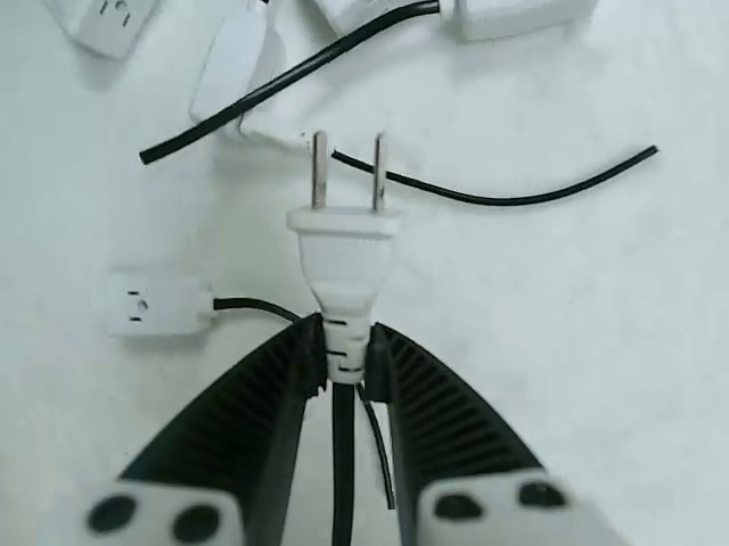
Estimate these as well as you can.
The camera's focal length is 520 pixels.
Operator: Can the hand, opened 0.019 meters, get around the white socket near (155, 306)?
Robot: no
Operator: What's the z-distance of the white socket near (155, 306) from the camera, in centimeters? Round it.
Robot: 26 centimeters
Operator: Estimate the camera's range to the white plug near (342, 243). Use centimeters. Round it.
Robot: 12 centimeters
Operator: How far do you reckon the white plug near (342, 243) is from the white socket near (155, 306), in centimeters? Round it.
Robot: 17 centimeters
